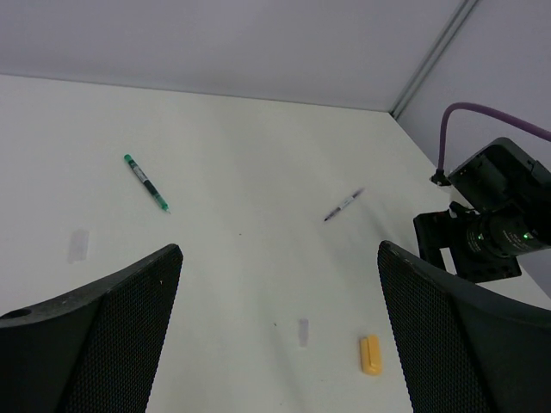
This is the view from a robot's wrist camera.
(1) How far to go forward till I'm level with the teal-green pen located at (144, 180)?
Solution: 25.6 cm.
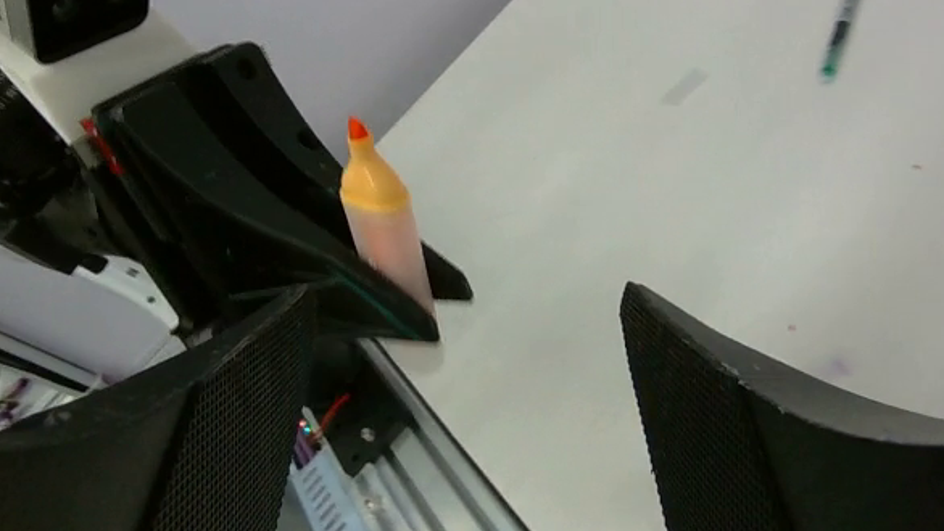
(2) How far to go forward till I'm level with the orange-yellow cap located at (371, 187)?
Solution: 4.2 cm.
